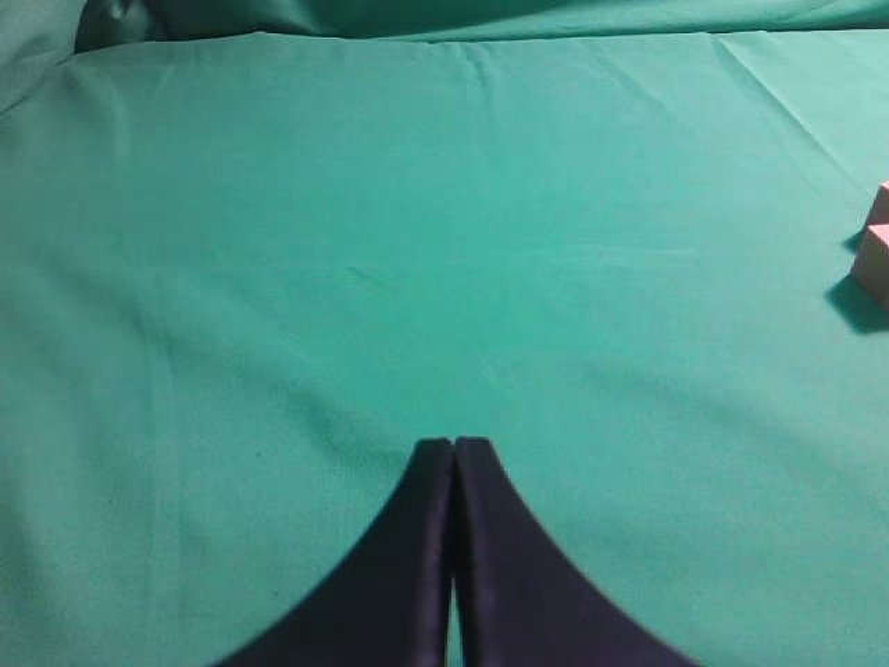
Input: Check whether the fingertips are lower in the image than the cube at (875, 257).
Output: yes
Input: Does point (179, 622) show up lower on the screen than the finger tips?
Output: yes
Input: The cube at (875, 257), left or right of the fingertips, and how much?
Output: 211 mm to the right
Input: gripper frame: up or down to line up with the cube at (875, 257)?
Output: down
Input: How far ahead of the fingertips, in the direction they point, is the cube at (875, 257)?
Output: 231 mm
